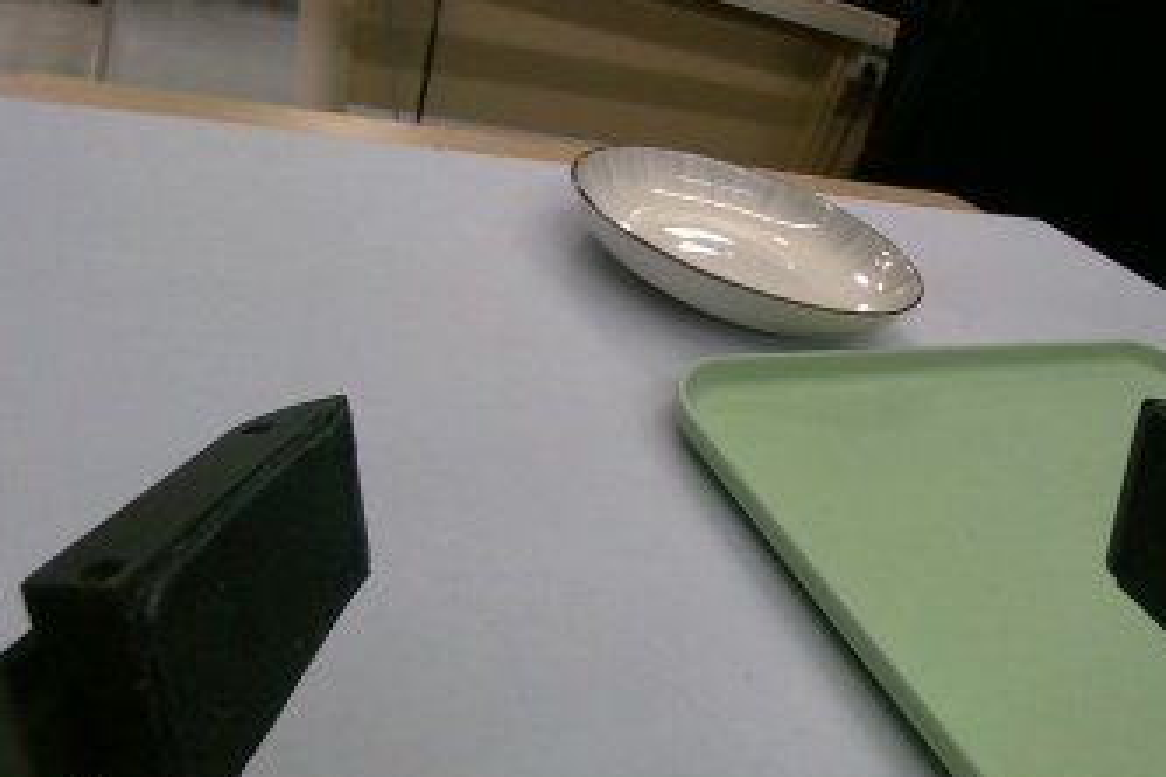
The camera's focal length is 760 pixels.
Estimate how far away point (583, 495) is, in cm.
23.0
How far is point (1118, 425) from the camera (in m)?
0.381
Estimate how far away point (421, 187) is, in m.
0.370
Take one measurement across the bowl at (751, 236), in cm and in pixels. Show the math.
Physical size ≈ 17.3 cm
Edge pixels: (571, 167), (893, 314)
Size in the image = sqrt((893 - 571)^2 + (314 - 167)^2) = 354 px
